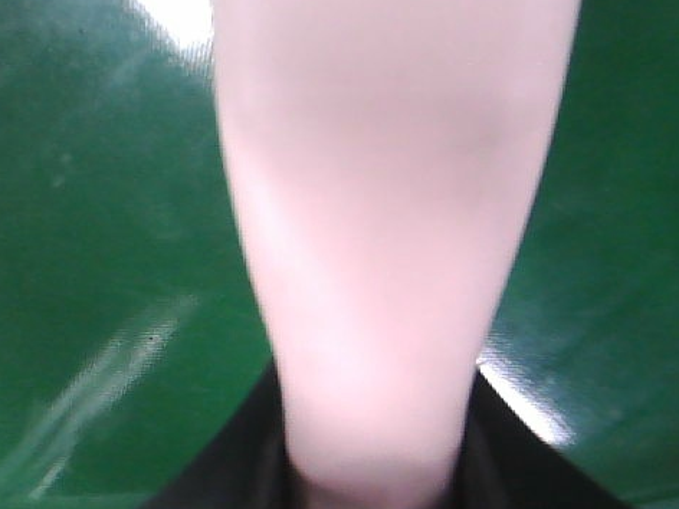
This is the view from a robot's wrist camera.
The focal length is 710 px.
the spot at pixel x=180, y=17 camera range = 176 mm
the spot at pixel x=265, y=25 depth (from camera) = 73 mm
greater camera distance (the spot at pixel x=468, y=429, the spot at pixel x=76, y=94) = the spot at pixel x=76, y=94
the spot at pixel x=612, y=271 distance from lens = 191 mm
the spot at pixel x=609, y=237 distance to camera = 188 mm
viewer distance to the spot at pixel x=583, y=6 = 167 mm
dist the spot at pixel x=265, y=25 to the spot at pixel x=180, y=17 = 113 mm
